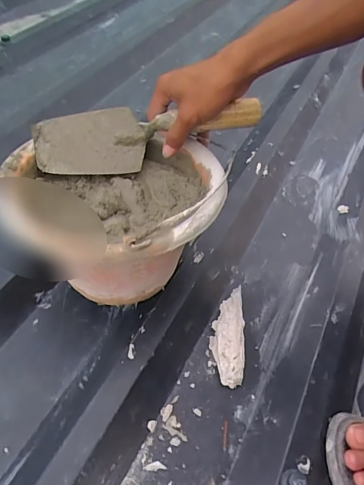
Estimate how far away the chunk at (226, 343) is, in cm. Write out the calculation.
Opposite edges: (233, 289), (232, 388)
Real span ≈ 13.2 cm
Apparent span = √((233 - 232)² + (388 - 289)²) = 99 px
Focal length ≈ 370 px
Distance = focal length × real span / apparent span = 370 × 13.2 / 99 = 49.3 cm
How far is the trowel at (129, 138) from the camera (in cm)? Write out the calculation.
Opposite edges: (31, 133), (261, 117)
Real span ≈ 29.4 cm
Apparent span = √((261 - 31)² + (133 - 117)²) = 231 px
Distance = focal length × real span / apparent span = 370 × 29.4 / 231 = 47.1 cm
